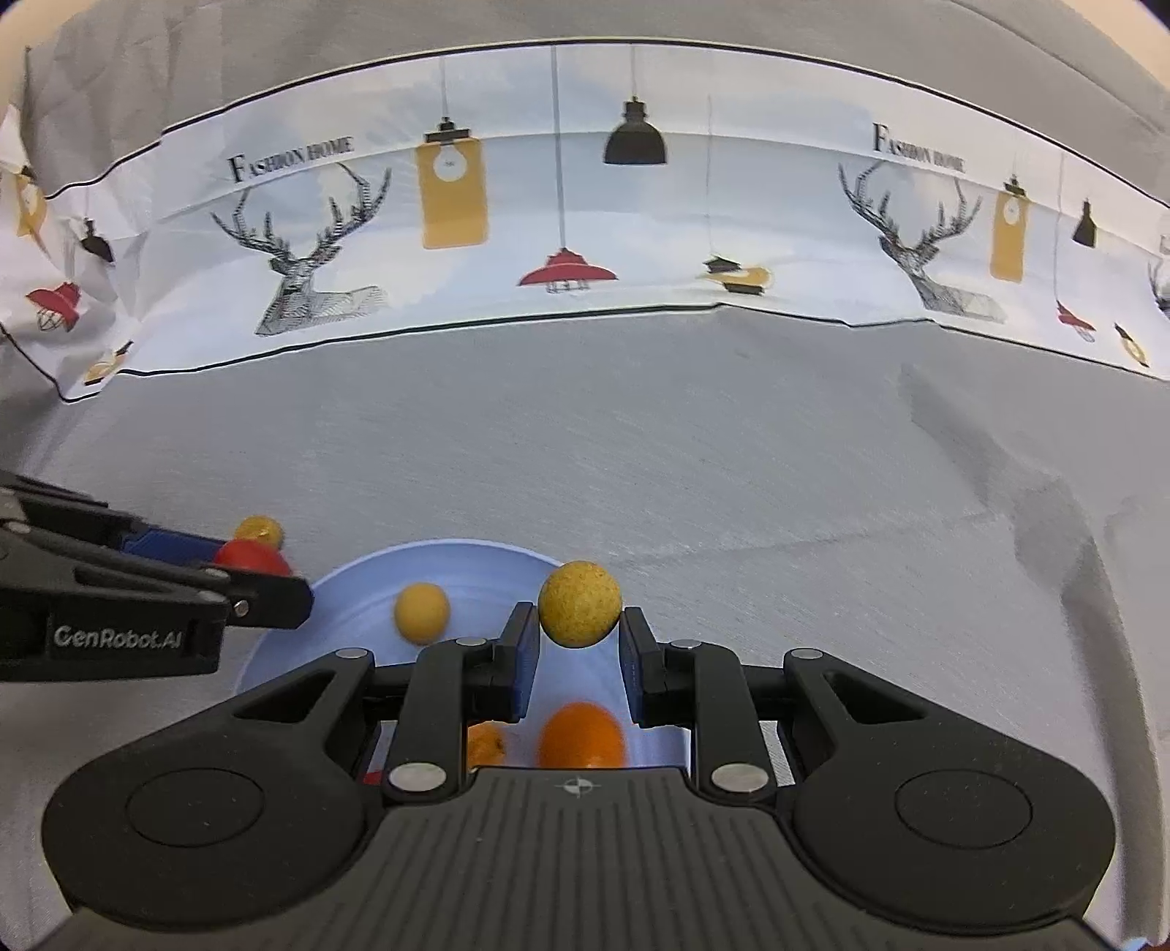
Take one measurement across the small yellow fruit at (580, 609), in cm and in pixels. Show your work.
Real size ≈ 2.4 cm
Opposite edges: (580, 561), (580, 647)
Size in the image = 647 - 561 = 86 px
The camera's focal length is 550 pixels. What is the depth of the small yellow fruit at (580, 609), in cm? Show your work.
Distance = focal length × real size / size in the image = 550 × 2.4 / 86 = 15.3 cm
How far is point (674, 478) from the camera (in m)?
0.310
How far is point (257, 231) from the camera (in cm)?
44.3
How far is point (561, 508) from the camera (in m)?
0.298
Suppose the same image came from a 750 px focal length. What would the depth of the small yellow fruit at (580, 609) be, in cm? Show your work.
Distance = focal length × real size / size in the image = 750 × 2.4 / 86 = 20.9 cm
